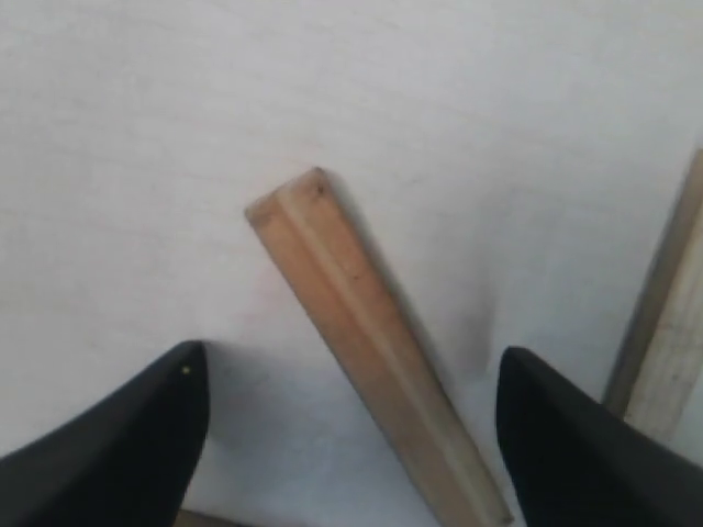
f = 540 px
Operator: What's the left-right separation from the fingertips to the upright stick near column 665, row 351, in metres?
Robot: 0.083 metres right
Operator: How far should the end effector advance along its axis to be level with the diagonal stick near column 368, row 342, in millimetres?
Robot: 6 millimetres
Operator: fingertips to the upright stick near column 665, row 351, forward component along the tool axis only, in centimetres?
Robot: 2.6 centimetres
